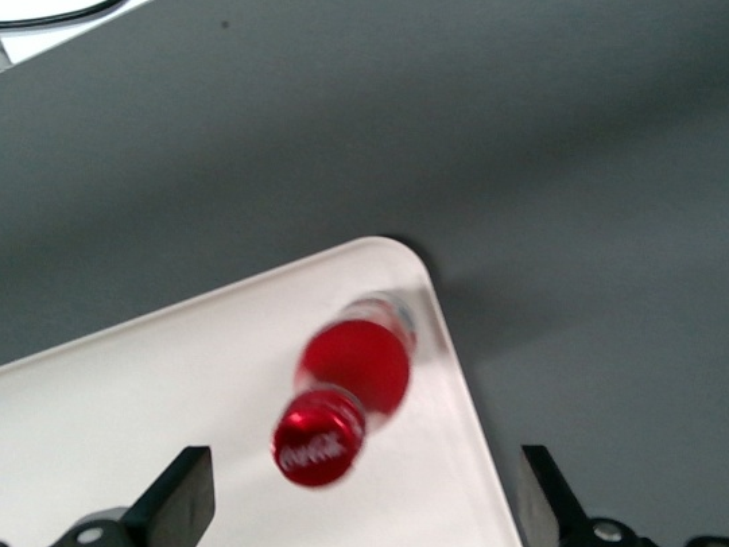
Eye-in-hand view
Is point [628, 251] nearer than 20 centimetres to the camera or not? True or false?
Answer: false
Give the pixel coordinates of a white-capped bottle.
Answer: no white-capped bottle in view
